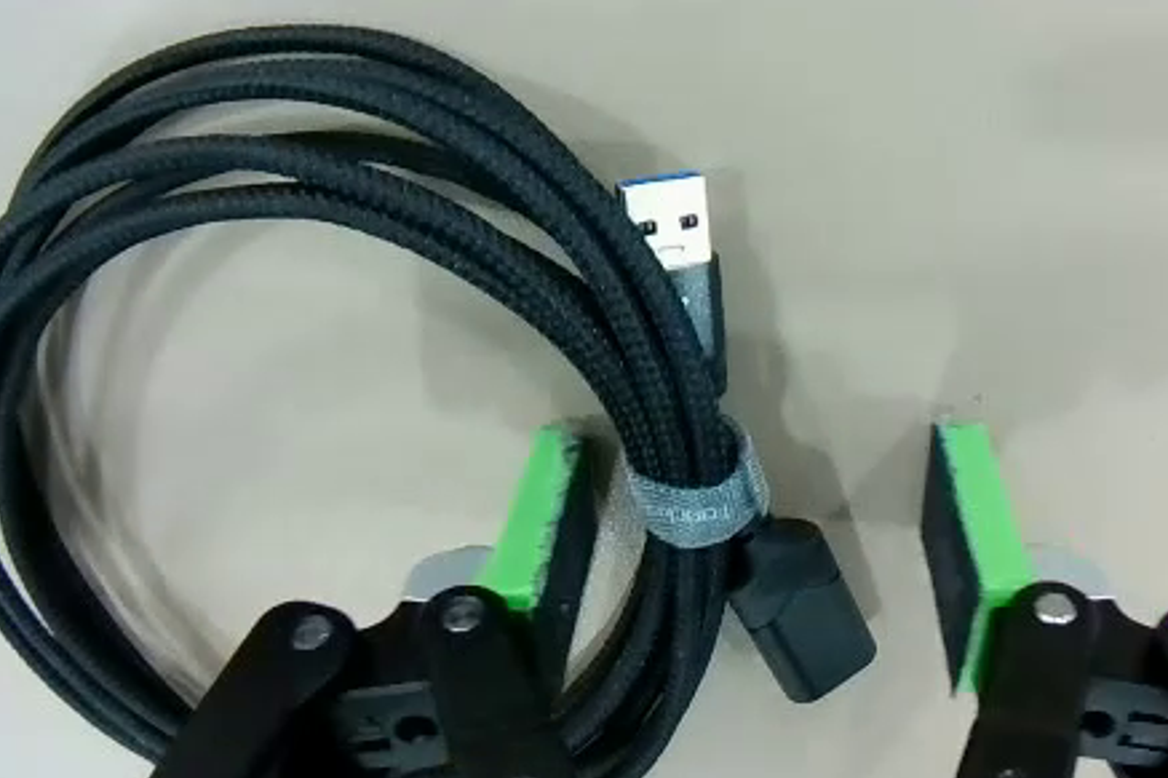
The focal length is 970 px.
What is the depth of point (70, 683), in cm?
14.7
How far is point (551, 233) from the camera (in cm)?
12.9
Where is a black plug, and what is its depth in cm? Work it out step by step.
Position in the image: (789, 594)
Opposite edges: (751, 633), (842, 578)
Apparent size = √((842 - 751)² + (633 - 578)²) = 106 px
True size ≈ 1.7 cm
Depth = focal length · true size / apparent size = 970 · 1.7 / 106 = 15.6 cm
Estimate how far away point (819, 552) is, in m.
0.15
